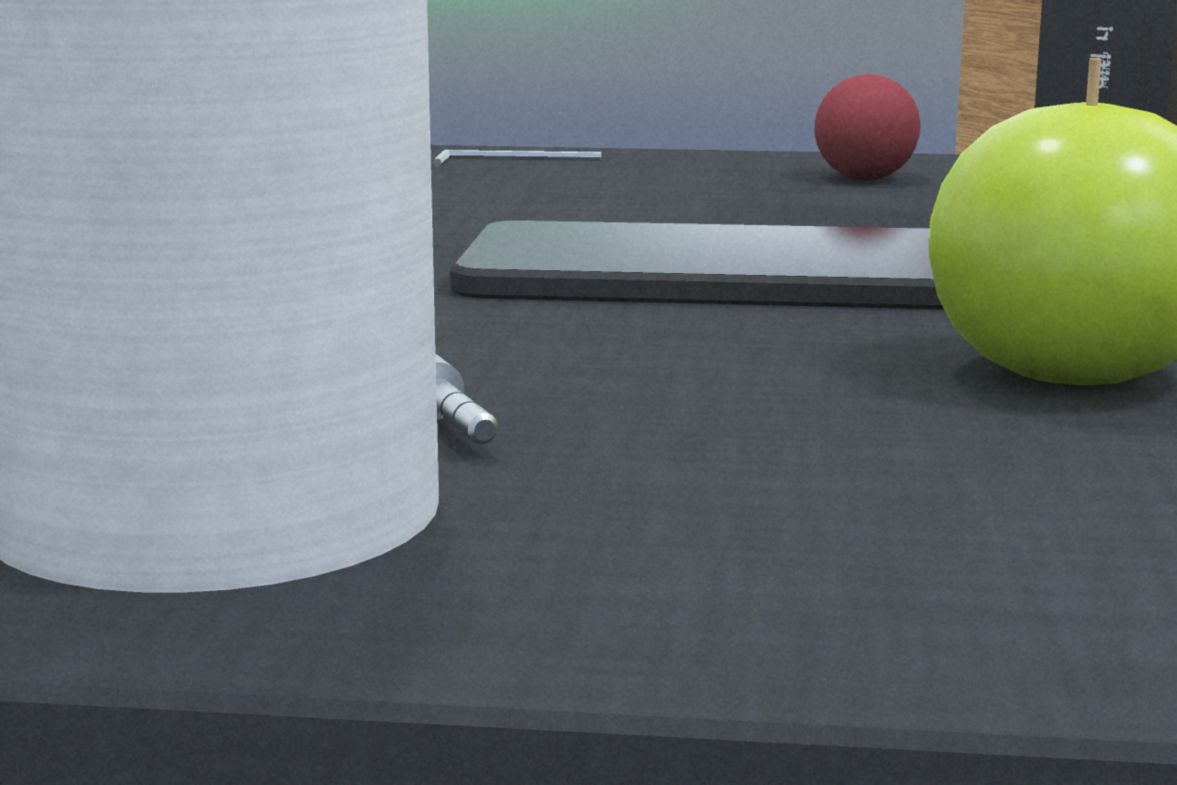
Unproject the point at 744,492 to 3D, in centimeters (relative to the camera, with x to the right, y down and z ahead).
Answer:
(2.9, 1.9, 33.4)

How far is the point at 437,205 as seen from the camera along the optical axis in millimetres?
628

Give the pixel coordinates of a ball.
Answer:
(867, 127)

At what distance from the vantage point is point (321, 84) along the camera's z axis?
0.275 meters

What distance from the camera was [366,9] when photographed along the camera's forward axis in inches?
10.97

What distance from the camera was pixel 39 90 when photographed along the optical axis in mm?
267

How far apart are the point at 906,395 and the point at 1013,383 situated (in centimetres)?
2.8

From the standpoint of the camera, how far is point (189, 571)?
0.286 meters

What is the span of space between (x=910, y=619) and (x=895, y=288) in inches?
8.26

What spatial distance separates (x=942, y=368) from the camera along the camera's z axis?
0.419 metres

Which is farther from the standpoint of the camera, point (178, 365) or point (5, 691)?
point (178, 365)

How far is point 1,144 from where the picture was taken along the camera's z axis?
274 mm

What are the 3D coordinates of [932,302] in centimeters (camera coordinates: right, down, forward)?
(9.2, -2.4, 47.5)

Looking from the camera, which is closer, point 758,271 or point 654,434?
point 654,434

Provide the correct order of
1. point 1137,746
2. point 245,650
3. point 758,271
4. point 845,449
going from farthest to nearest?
point 758,271
point 845,449
point 245,650
point 1137,746

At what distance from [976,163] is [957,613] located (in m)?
0.143

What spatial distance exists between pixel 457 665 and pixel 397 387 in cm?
5.9

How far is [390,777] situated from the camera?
250 millimetres
